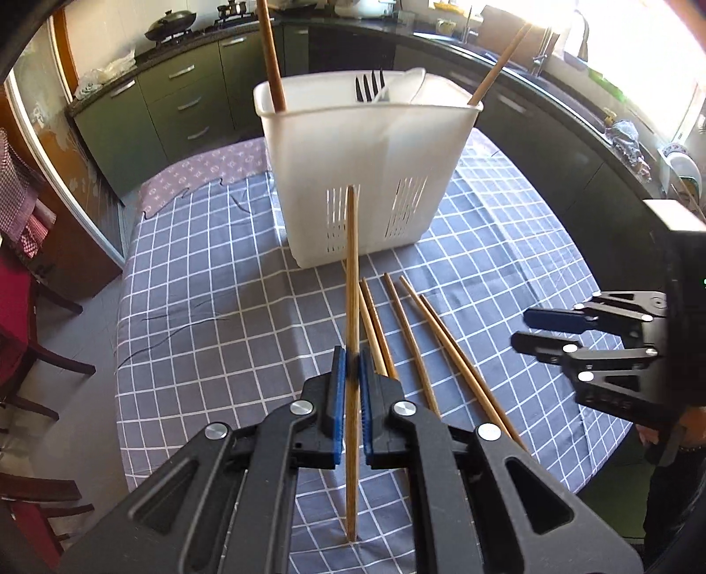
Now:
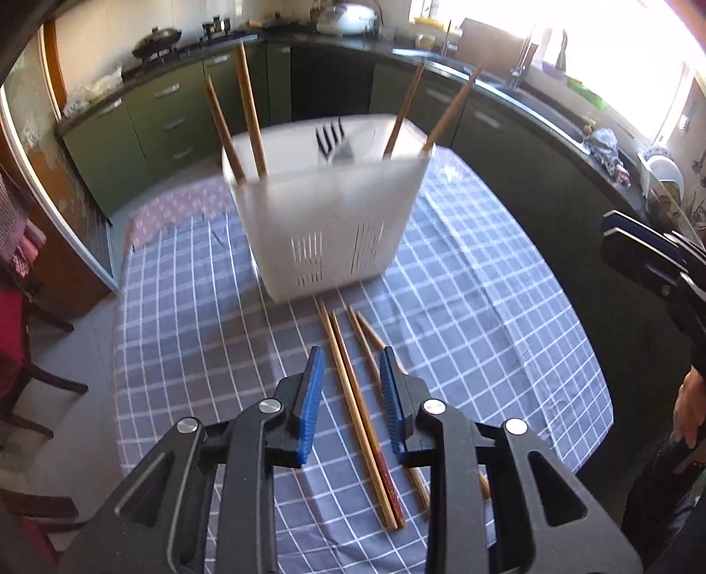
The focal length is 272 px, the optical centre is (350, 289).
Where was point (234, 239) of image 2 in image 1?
[256, 203]
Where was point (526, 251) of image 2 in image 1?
[557, 231]
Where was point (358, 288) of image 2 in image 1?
[390, 256]
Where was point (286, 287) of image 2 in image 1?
[314, 251]
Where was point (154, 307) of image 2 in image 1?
[164, 276]
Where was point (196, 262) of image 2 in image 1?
[213, 228]
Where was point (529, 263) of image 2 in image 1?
[560, 244]
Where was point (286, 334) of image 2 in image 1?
[312, 303]
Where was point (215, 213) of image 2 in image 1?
[234, 177]
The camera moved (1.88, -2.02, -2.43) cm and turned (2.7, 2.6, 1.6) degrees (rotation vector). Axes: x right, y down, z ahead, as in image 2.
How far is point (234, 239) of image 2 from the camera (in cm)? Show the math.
In image 1: (256, 203)
Lens distortion: too large to triangulate
Depth ≈ 31.6 cm
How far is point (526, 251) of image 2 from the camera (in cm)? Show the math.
In image 1: (557, 231)
Lens distortion: too large to triangulate
Depth ≈ 35.1 cm
